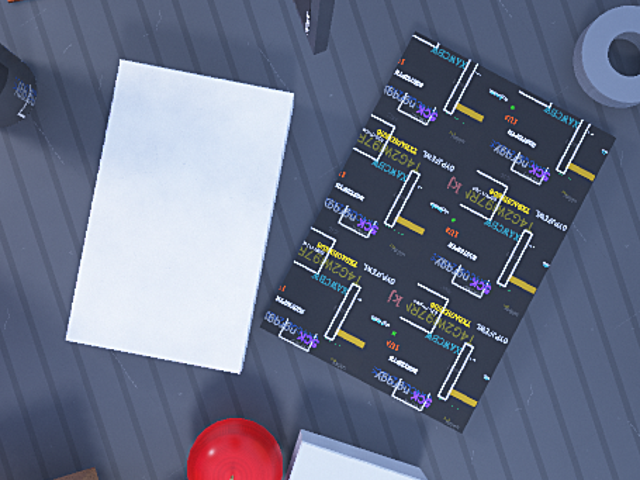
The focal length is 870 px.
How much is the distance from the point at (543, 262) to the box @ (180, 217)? 25.9 centimeters
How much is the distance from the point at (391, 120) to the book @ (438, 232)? 8.7 centimeters
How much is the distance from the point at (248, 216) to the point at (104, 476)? 21.6 centimeters
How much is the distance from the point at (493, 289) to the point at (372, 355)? 9.9 centimeters
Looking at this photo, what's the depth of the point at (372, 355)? 62.1 centimeters
